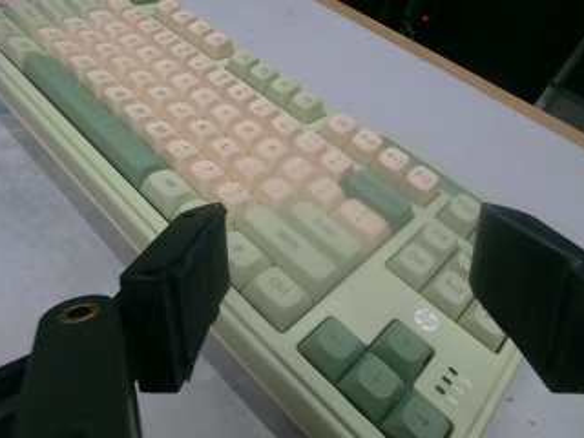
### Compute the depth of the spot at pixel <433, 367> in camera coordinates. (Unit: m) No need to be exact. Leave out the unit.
0.15

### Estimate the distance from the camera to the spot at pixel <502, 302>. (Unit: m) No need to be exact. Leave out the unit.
0.09

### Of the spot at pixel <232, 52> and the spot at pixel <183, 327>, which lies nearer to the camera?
spot at pixel <183, 327>

